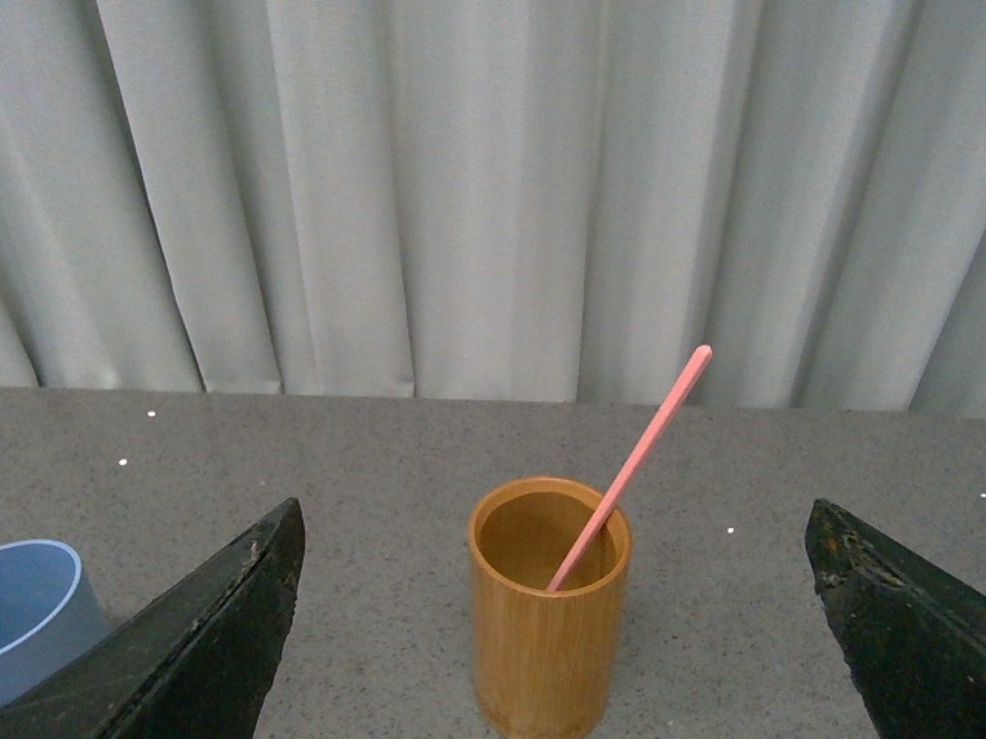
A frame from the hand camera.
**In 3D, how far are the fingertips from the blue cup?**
Looks like 0.302 metres.

